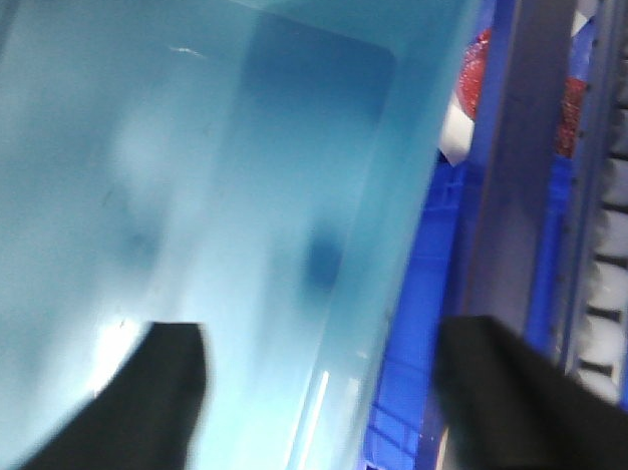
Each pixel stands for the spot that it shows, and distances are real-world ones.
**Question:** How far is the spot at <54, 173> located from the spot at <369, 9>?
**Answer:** 18.6 centimeters

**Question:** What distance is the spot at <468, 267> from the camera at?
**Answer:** 24.5 centimeters

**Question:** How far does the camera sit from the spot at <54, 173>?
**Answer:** 26.3 centimeters

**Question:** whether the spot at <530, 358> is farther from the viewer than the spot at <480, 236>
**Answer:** No

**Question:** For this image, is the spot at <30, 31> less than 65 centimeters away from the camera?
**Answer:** Yes

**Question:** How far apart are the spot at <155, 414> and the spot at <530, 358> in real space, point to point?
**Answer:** 6.7 centimeters

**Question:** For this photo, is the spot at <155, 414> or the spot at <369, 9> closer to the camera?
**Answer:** The spot at <155, 414>

